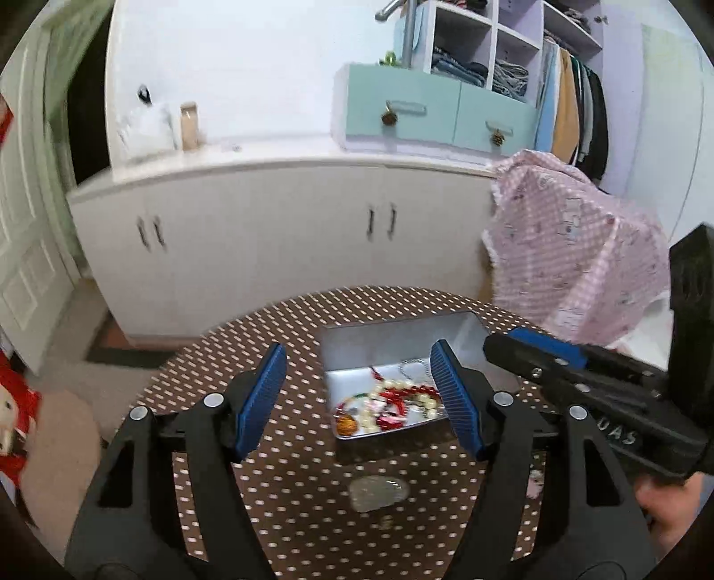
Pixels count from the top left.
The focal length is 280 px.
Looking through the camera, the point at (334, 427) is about 145 millimeters away.
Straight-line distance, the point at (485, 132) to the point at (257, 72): 916 millimeters.
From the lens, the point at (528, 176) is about 751 millimeters away.
